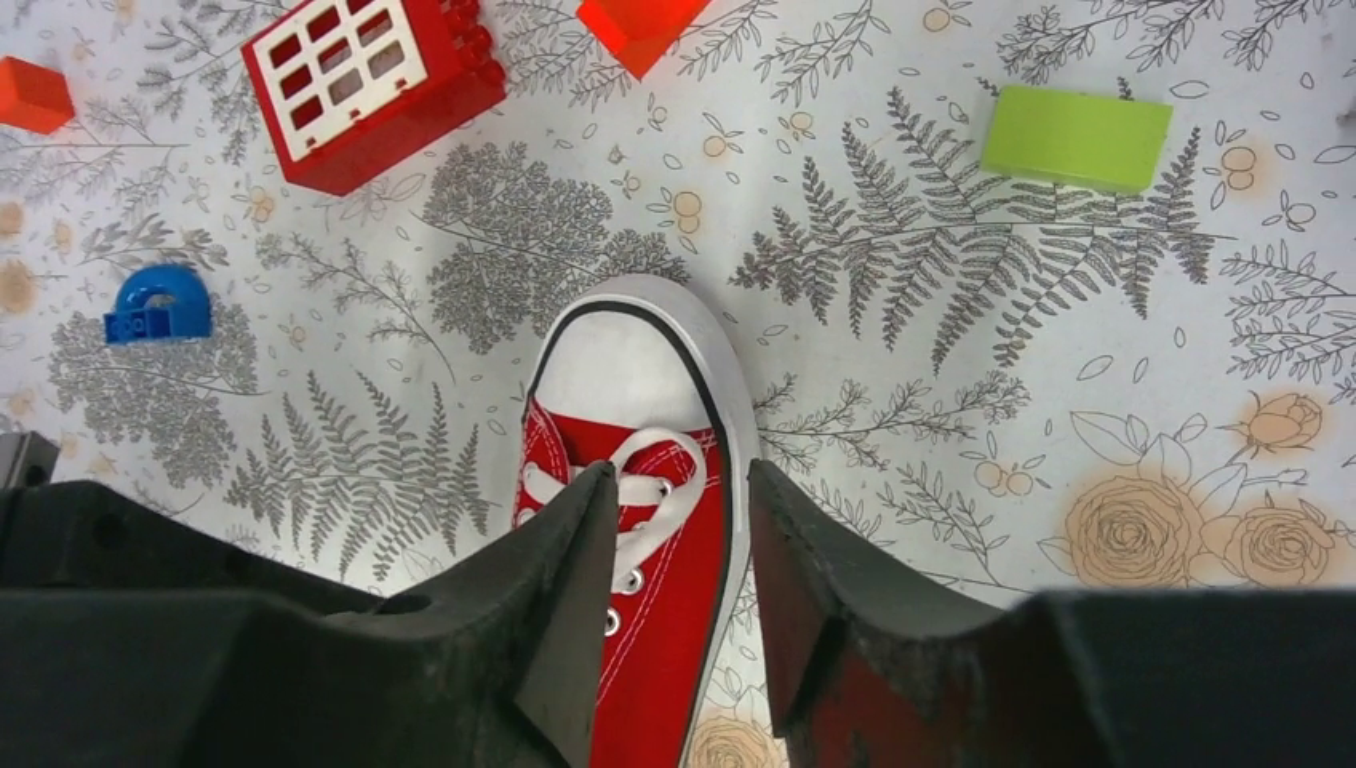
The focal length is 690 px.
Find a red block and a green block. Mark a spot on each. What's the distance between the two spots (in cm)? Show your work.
Red block: at (374, 71), depth: about 27.2 cm
Green block: at (1080, 140), depth: about 21.8 cm
Difference across the image: about 25.3 cm
Depth difference = 27.2 - 21.8 = 5.4 cm
Straight-line distance = sqrt(difference across the image^2 + depth difference^2) = sqrt(25.3^2 + 5.4^2) = 25.9 cm
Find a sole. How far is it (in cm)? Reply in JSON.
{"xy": [642, 292], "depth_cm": 23.6}
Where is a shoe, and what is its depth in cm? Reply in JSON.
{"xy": [637, 396], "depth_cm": 23.4}
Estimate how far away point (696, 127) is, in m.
0.268
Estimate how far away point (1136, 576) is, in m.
0.230
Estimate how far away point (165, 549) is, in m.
0.152
